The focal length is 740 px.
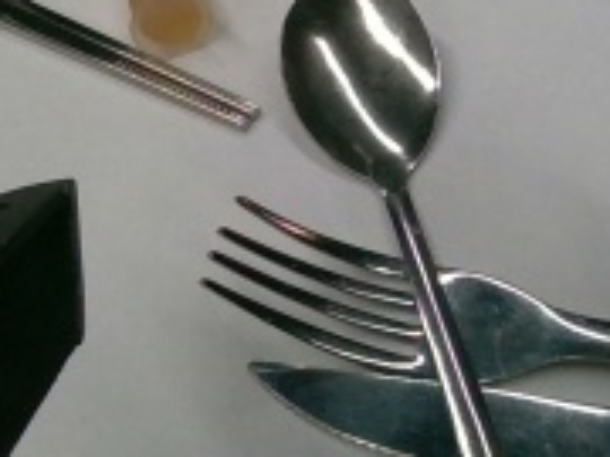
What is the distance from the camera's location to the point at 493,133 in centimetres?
16.5

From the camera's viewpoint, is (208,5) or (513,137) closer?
(513,137)

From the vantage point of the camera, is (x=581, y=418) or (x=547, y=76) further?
(x=547, y=76)

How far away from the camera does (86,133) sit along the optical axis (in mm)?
179

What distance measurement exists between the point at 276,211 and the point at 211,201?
0.049 feet

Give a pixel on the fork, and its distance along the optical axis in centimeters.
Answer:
(479, 319), 14.2 centimeters

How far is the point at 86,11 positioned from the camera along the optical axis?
203 millimetres

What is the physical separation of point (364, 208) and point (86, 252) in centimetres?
6.1

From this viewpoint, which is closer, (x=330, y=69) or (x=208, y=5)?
(x=330, y=69)

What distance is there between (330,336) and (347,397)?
13 millimetres

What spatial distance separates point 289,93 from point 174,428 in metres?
0.076

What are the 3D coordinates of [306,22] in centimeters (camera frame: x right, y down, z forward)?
(0.0, -4.8, 16.6)

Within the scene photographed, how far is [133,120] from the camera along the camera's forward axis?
18.0 centimetres

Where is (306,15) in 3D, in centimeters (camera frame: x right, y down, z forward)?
(0.0, -4.9, 16.6)

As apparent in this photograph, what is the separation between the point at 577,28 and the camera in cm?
17.8

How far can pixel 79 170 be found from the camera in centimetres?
17.3

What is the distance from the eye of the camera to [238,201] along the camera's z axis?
164 millimetres

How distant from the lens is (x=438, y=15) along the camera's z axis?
0.611 feet
